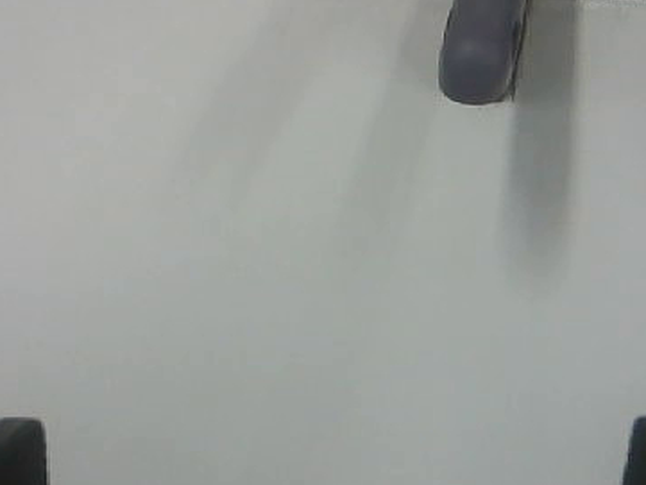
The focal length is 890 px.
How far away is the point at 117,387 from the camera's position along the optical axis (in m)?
0.39

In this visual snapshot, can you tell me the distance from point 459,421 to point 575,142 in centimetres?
17.9

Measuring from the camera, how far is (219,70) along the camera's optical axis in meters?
0.52

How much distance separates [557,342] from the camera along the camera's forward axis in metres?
0.40

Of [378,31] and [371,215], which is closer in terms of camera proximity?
[371,215]

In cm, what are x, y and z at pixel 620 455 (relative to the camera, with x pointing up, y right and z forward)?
(-8.6, 12.0, 36.1)

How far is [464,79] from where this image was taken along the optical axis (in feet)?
1.06

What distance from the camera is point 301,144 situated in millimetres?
480

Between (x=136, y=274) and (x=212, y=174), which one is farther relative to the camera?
(x=212, y=174)

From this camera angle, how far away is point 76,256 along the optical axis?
436mm

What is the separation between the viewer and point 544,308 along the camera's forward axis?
407 millimetres

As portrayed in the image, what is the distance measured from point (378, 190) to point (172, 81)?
145mm

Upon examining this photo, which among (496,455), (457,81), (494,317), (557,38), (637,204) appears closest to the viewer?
(457,81)

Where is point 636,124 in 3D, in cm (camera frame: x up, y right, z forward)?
(6.3, 16.8, 48.0)

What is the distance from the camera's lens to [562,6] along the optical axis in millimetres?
548

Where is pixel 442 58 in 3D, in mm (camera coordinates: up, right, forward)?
(67, 44, 327)

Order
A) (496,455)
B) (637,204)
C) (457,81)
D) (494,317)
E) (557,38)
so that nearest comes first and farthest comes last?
(457,81) < (496,455) < (494,317) < (637,204) < (557,38)

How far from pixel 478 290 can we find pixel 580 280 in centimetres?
4.8

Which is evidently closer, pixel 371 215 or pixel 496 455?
pixel 496 455

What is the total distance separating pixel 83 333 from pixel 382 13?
0.27 metres

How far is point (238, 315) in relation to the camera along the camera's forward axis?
410mm

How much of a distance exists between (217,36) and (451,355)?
257 mm

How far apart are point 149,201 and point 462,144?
16.7 cm
